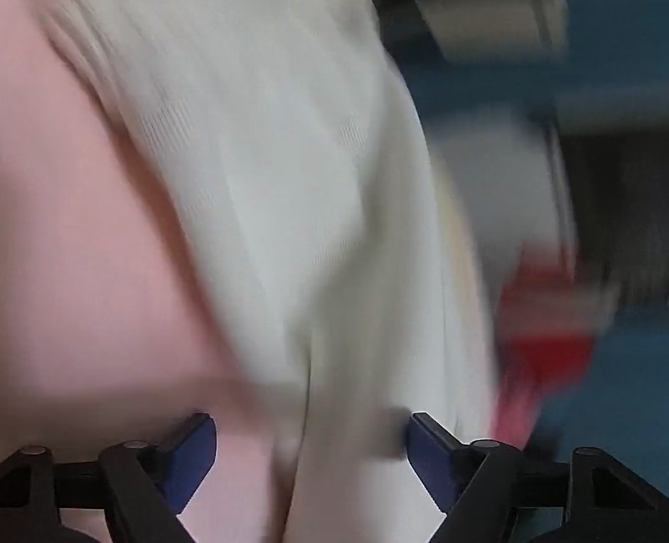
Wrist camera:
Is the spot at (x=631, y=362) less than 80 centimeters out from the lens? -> No.
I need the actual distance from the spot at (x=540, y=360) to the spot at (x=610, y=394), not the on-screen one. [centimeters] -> 49.5 centimeters.
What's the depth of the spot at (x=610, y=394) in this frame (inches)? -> 61.0 inches.
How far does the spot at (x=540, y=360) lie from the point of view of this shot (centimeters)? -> 136.5 centimeters.
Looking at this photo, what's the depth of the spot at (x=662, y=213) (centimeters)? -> 154.7 centimeters.
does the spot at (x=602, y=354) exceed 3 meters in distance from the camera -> No.
